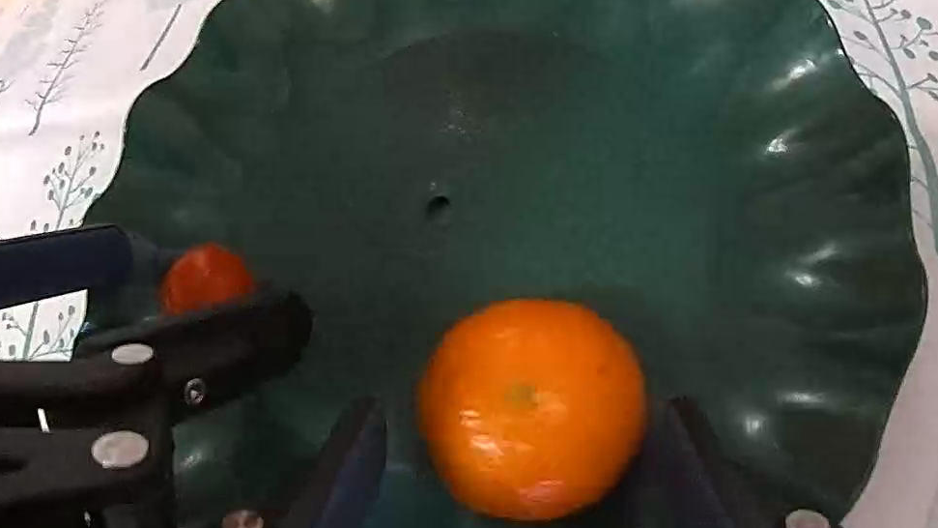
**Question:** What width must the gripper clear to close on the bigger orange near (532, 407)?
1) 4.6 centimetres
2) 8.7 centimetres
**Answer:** 1)

